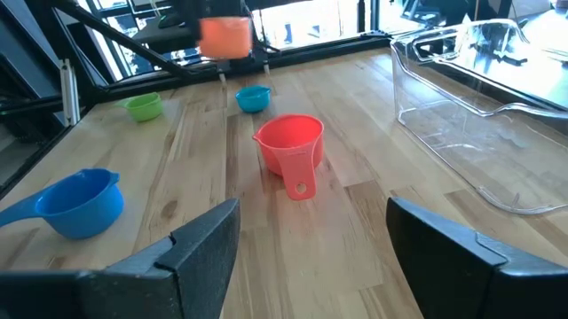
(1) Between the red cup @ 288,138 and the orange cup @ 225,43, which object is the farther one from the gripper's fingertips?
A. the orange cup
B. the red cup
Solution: A.
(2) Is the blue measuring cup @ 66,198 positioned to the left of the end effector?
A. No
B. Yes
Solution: B.
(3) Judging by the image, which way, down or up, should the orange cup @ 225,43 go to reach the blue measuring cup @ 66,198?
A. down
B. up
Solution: A.
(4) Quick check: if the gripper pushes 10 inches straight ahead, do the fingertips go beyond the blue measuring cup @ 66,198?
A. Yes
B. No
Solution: A.
